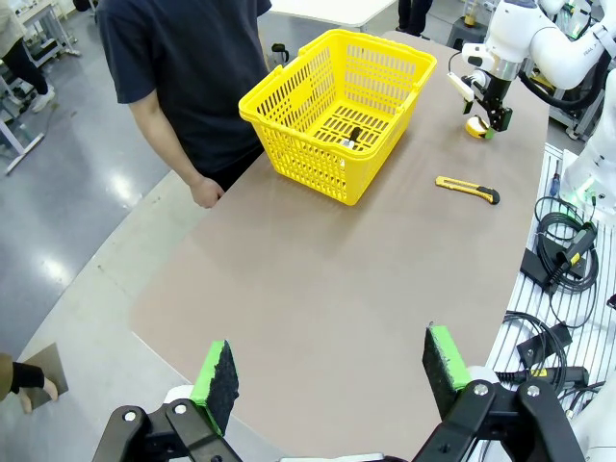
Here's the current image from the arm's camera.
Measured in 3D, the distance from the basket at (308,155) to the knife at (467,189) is 13.7 inches.
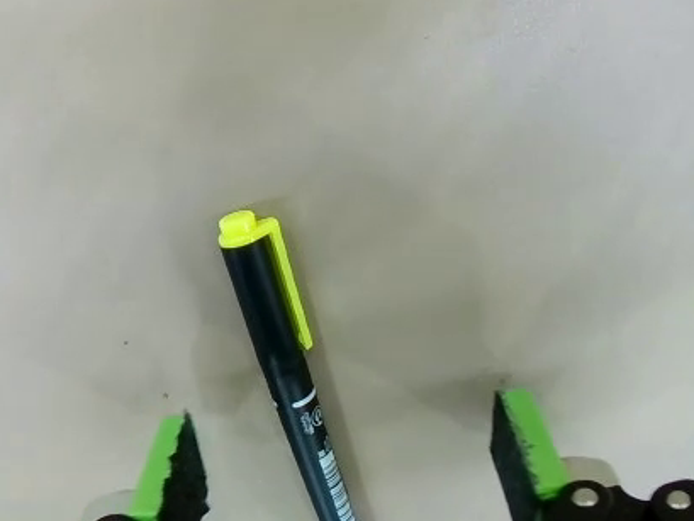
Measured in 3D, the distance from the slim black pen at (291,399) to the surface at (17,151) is 3.6 inches.
